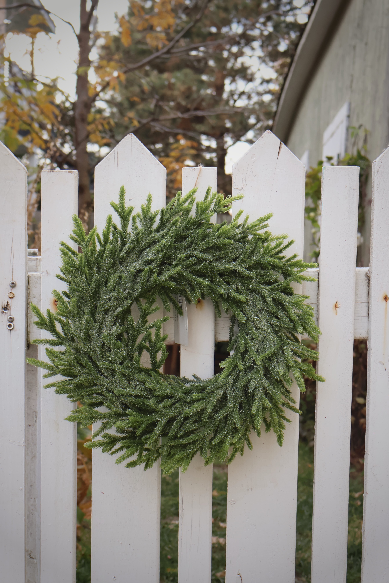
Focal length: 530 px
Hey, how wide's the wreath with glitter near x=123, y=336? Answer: about 0.526 meters
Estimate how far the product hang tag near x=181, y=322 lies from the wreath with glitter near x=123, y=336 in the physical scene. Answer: about 0.115 meters
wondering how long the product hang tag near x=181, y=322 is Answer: about 0.096 meters
